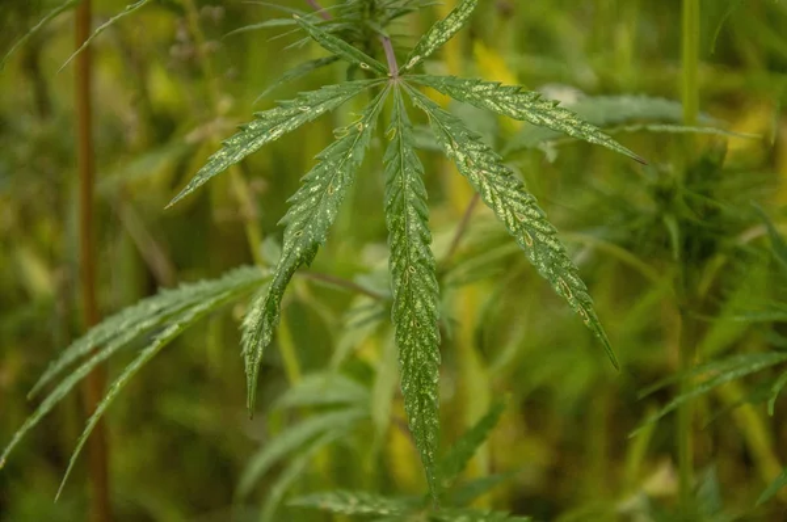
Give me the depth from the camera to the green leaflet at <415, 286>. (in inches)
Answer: 13.3
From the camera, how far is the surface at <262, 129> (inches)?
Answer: 13.8
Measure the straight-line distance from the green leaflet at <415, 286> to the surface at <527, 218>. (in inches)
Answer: 1.4
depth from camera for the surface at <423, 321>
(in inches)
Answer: 13.2
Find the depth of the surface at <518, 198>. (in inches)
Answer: 13.4
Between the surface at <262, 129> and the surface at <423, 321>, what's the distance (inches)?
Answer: 2.8
